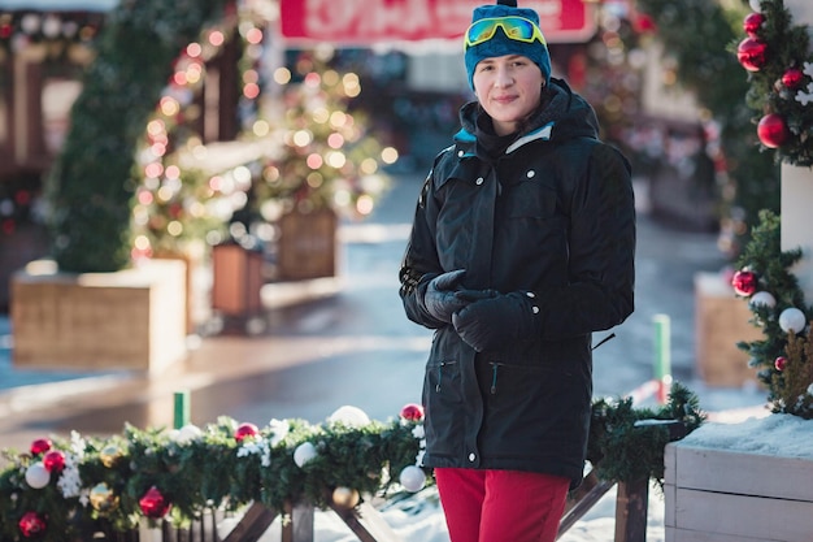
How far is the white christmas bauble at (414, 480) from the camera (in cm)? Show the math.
Endpoints: (412, 465), (412, 492)
True size ≈ 8.9 cm
Apparent size = 492 - 465 = 27 px
Focal length ≈ 2480 px
Distance = focal length · true size / apparent size = 2480 · 8.9 / 27 = 817.5 cm
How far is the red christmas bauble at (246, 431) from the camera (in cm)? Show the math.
Endpoints: (235, 432), (259, 432)
True size ≈ 8.4 cm
Apparent size = 259 - 235 = 24 px
Distance = focal length · true size / apparent size = 2480 · 8.4 / 24 = 868.0 cm
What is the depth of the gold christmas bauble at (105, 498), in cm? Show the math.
Endpoints: (95, 486), (109, 510)
True size ≈ 9.8 cm
Apparent size = √((109 - 95)² + (510 - 486)²) = 28 px
Distance = focal length · true size / apparent size = 2480 · 9.8 / 28 = 868.0 cm
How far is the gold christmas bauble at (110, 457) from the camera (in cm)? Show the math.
Endpoints: (118, 447), (103, 464)
True size ≈ 8.0 cm
Apparent size = √((118 - 103)² + (464 - 447)²) = 23 px
Distance = focal length · true size / apparent size = 2480 · 8.0 / 23 = 862.6 cm
